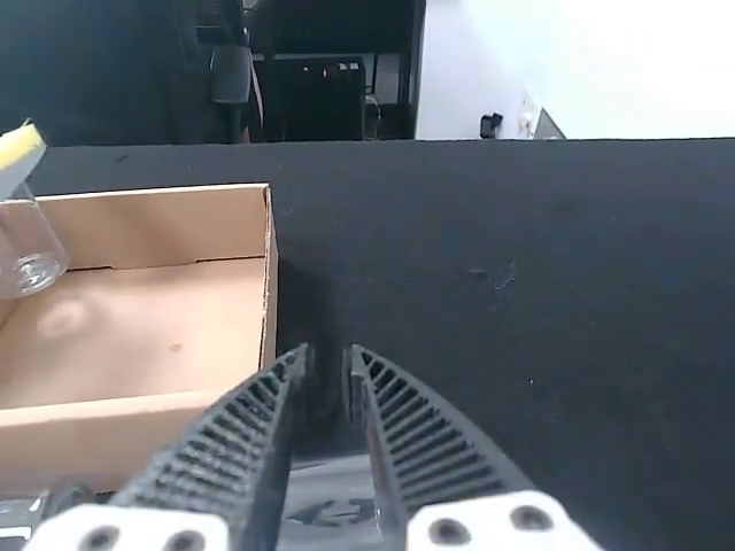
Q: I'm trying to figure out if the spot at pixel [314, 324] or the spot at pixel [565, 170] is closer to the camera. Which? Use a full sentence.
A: Of the spot at pixel [314, 324] and the spot at pixel [565, 170], the shallower in depth is the spot at pixel [314, 324].
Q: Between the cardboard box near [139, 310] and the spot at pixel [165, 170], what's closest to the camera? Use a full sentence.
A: Depth-wise, of the cardboard box near [139, 310] and the spot at pixel [165, 170], the nearer is the cardboard box near [139, 310].
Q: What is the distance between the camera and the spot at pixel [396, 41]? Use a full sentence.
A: The spot at pixel [396, 41] lies at roughly 63.7 inches from the camera.
